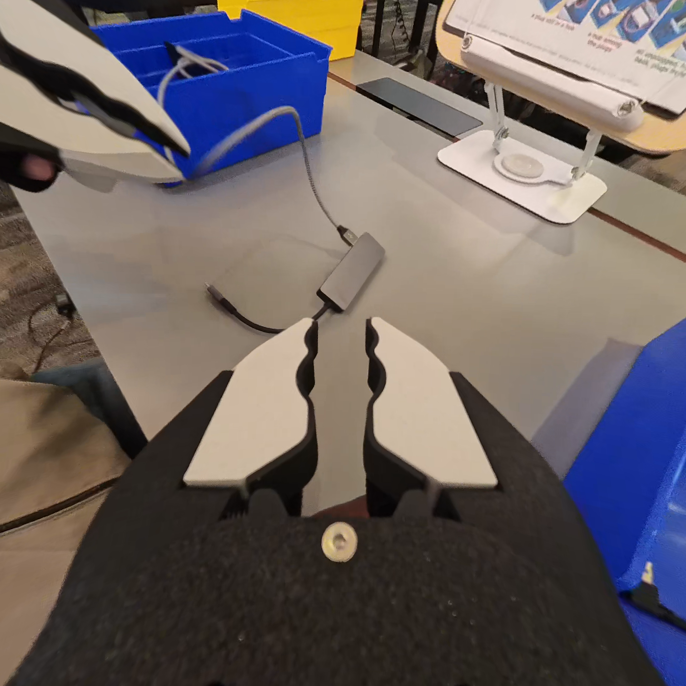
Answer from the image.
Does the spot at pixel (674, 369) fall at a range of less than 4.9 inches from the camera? Nope
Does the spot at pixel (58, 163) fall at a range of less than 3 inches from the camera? Nope
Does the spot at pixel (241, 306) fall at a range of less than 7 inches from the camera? Nope
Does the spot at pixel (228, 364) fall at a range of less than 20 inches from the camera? Yep
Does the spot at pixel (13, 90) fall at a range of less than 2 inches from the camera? Nope
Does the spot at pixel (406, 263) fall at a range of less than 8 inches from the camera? Nope
